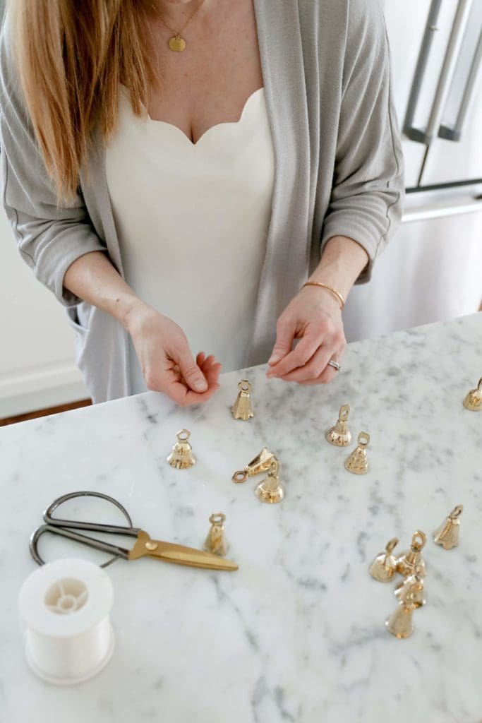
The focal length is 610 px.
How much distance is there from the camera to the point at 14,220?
1070mm

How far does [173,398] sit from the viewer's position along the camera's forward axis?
2.68 feet

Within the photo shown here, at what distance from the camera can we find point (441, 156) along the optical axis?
74.6 inches

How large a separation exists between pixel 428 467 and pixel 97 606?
0.45 m

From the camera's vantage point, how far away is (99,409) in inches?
31.8

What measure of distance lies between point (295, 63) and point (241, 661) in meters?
0.83

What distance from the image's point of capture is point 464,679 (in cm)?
57

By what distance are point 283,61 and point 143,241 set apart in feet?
1.20

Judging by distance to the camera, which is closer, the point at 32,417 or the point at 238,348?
the point at 238,348

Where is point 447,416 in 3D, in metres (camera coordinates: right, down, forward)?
(0.29, 0.08, 0.86)

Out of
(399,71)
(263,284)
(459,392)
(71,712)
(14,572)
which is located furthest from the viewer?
(399,71)

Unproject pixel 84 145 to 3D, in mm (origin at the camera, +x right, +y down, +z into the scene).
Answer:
(-241, -331, 940)

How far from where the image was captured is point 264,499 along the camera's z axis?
71cm

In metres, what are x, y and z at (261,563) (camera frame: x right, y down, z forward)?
(0.02, 0.21, 0.65)

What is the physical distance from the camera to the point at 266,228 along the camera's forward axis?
107 centimetres

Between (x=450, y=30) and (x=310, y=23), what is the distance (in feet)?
3.12

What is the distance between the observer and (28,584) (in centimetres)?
52

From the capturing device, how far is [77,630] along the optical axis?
0.50 metres

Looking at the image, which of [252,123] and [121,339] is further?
[121,339]

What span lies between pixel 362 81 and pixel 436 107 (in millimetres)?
915

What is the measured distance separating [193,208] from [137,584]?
63 cm

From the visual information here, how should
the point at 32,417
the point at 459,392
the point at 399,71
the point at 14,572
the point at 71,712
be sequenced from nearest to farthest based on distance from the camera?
the point at 71,712, the point at 14,572, the point at 459,392, the point at 399,71, the point at 32,417

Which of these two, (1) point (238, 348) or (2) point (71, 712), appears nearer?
(2) point (71, 712)
